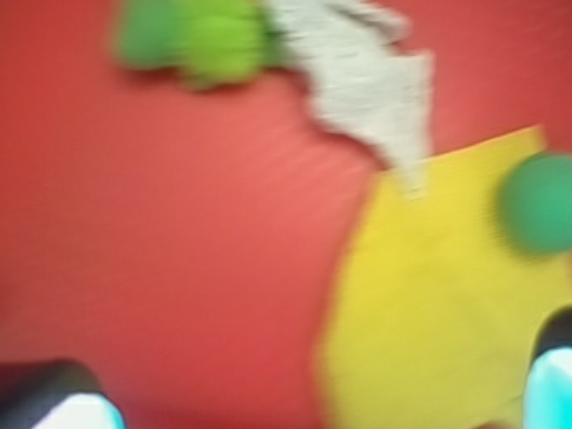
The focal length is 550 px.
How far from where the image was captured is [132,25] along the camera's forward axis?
0.870 ft

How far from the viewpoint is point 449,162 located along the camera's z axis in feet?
0.869

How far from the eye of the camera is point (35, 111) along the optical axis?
10.92 inches

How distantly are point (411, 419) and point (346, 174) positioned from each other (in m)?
0.122

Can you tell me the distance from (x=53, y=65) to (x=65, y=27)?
0.021 meters

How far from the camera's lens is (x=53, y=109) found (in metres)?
0.277

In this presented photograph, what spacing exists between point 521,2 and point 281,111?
142 millimetres

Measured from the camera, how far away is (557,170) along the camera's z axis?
0.241 metres

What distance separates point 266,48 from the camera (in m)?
0.270

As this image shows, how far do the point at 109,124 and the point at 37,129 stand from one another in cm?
3.6

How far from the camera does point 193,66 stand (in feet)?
0.880

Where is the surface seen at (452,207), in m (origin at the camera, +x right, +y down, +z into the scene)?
(0.081, -0.003, 0.263)

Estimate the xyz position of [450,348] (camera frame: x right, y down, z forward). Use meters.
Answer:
(0.078, 0.064, 0.257)

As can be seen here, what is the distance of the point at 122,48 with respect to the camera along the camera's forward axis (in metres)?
0.268

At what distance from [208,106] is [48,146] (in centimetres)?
8.2

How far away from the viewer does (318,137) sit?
0.906 feet

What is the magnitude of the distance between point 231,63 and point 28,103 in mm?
106

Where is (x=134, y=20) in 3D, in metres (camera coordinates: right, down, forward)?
(-0.075, -0.095, 0.265)
